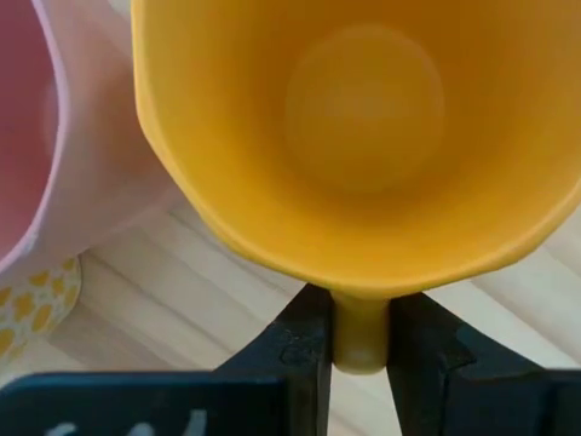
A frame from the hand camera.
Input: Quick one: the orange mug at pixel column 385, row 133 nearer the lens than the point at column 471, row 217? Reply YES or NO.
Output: NO
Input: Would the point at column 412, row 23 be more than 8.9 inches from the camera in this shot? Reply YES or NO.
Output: NO
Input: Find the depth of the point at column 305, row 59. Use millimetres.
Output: 133
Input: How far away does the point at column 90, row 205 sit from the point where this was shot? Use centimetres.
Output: 10.0
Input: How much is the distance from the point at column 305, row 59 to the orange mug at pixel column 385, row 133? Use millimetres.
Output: 37
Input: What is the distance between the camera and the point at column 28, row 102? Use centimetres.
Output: 17.0
